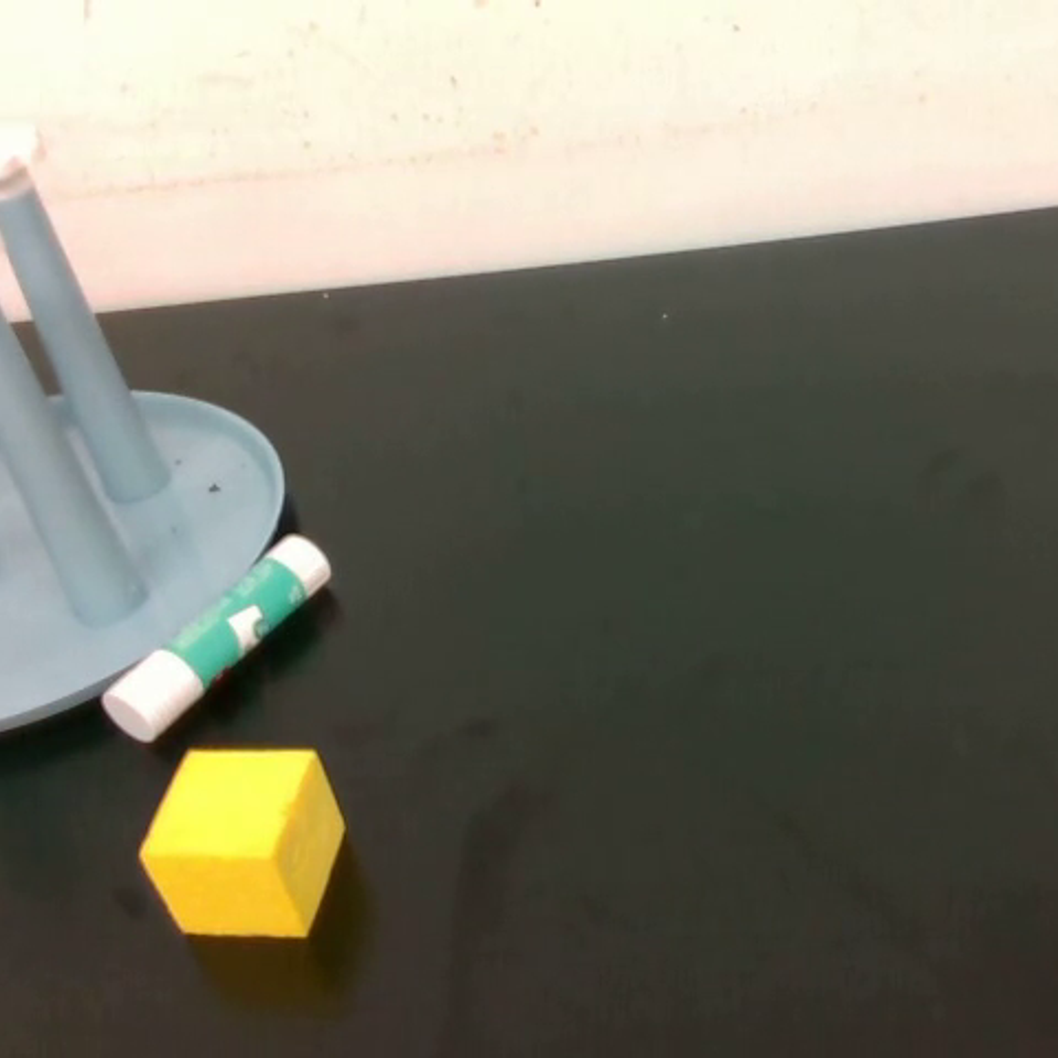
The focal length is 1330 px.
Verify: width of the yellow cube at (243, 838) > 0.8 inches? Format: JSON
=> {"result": true}
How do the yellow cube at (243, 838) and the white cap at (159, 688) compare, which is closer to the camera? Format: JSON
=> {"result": "yellow cube"}
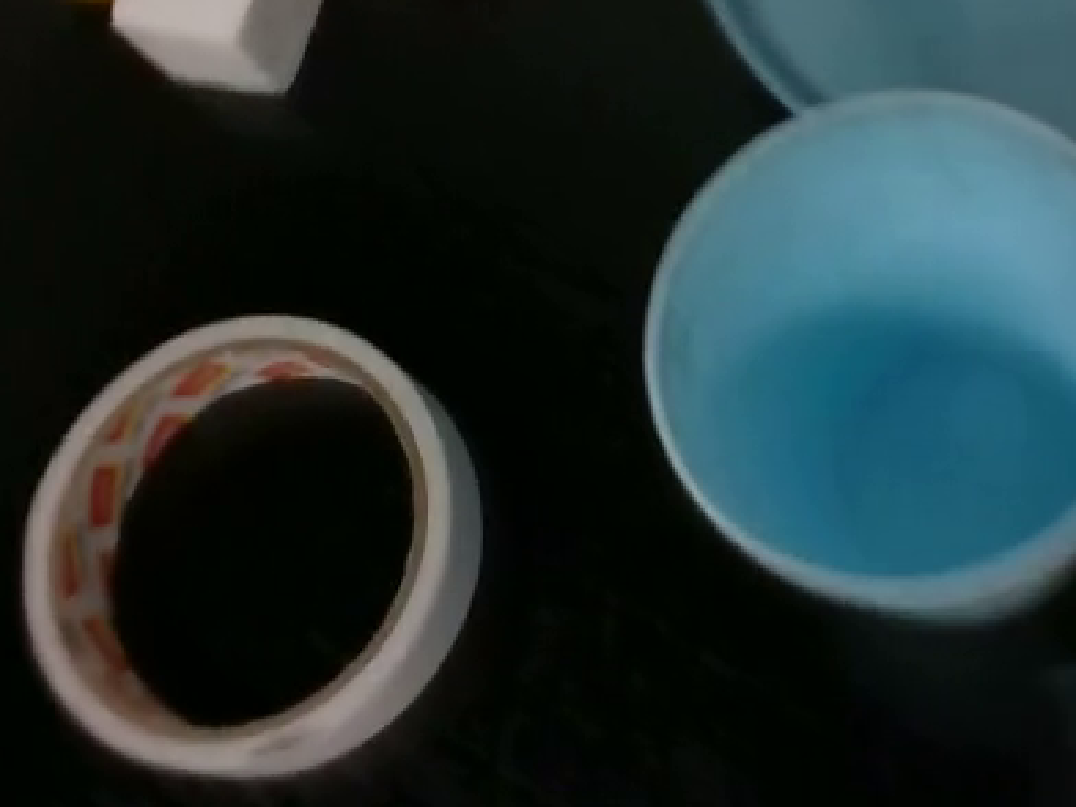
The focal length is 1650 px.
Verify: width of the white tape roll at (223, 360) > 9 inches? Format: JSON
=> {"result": false}
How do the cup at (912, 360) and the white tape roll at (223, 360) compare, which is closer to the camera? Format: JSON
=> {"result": "cup"}
